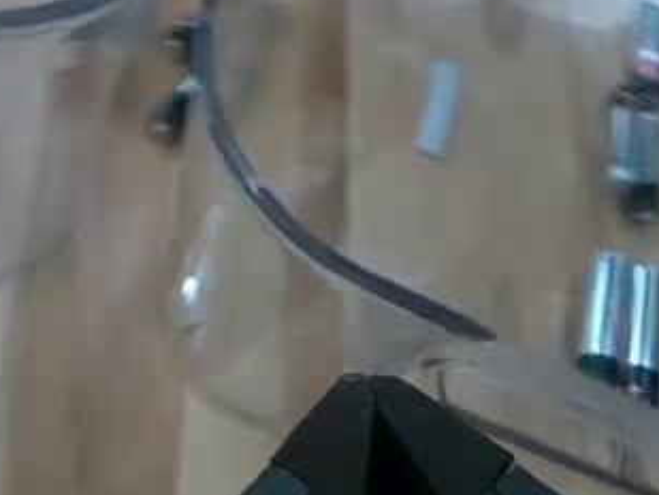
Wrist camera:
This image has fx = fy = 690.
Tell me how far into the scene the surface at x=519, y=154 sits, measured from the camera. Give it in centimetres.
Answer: 24.7cm
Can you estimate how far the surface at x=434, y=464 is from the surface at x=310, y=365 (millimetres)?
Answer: 117mm
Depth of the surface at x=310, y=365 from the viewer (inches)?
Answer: 7.4in
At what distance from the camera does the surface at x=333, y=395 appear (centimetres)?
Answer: 9.4cm
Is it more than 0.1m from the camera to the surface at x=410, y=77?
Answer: yep
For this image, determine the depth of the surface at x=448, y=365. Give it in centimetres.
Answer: 20.5cm
